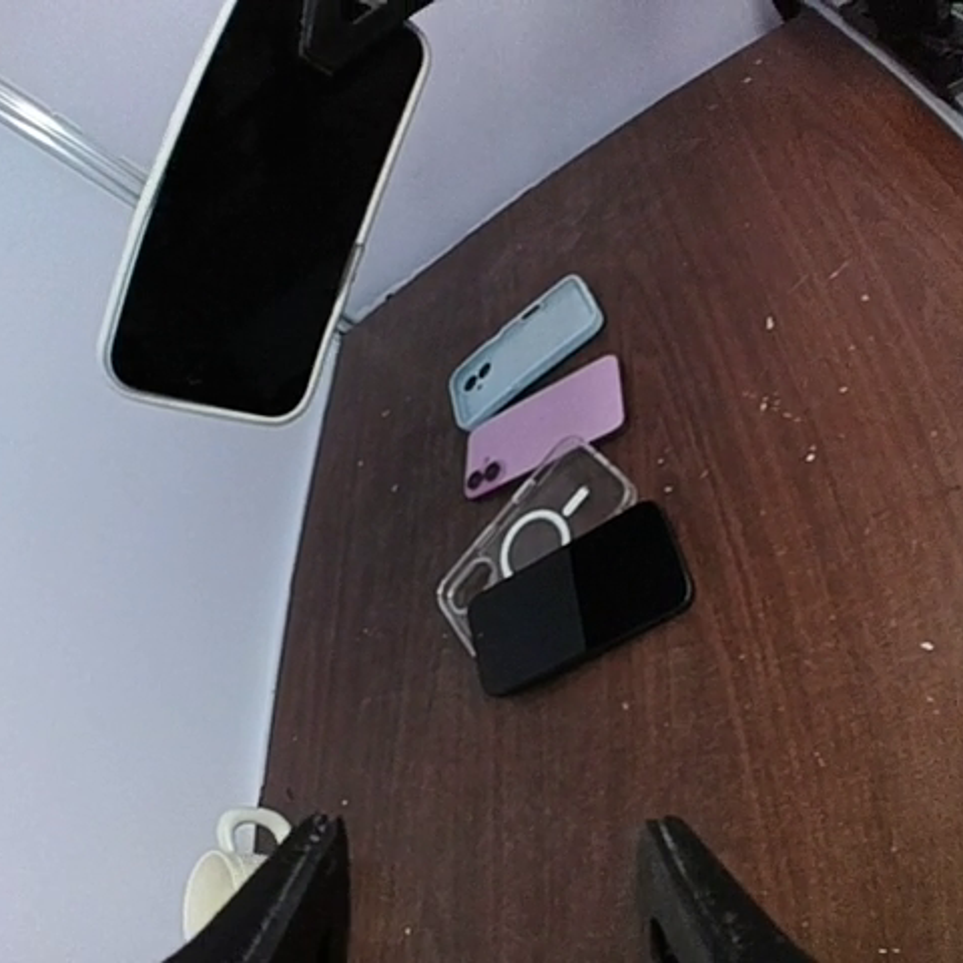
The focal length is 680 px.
Compute the distance along the gripper's forward axis from the finger tips to the pink phone at 580,406.
~15.5 inches.
Relative to my fingertips, how far to the side is the pink phone at 580,406?
2.4 inches to the right.
In the photo, does the case at 576,490 appear to the left of the hand? Return a boolean.
False
How far does the hand have to reach forward to get level with the case at 576,490?
~13.6 inches.
